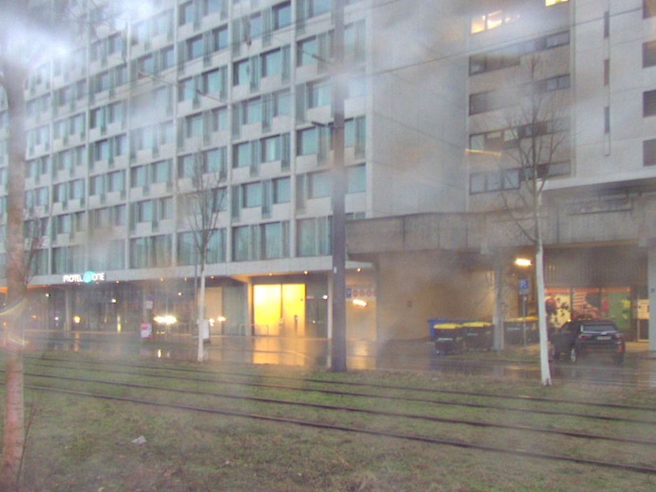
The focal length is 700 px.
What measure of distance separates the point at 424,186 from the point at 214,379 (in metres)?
33.9

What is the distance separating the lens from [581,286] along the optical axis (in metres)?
39.7

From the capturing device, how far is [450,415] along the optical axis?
949 centimetres

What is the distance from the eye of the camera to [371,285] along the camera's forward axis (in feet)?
144

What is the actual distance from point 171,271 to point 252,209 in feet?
28.7

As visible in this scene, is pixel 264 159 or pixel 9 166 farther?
pixel 9 166

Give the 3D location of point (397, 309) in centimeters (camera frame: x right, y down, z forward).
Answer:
(411, 373, 4249)

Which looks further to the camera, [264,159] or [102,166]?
[102,166]

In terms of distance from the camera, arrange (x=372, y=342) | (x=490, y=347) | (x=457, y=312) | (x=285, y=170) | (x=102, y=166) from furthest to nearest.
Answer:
1. (x=102, y=166)
2. (x=457, y=312)
3. (x=285, y=170)
4. (x=372, y=342)
5. (x=490, y=347)

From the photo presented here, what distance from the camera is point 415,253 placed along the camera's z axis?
4265 cm

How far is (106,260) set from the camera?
187ft

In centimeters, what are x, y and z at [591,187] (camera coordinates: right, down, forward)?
(1425, -306, 3980)

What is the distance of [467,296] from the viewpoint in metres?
49.8

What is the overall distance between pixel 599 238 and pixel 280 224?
2006 cm

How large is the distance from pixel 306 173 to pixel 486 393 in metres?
33.1

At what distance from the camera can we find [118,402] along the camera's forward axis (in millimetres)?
10222

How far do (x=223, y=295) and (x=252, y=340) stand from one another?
6675mm

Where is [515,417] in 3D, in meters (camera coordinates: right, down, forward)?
(2.43, 2.18, 9.26)

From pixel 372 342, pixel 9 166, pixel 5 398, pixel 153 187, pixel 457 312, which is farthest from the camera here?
pixel 9 166

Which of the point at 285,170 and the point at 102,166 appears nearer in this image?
the point at 285,170

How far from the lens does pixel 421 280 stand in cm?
4478

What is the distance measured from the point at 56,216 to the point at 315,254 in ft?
98.3

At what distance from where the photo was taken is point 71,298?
63.1 m
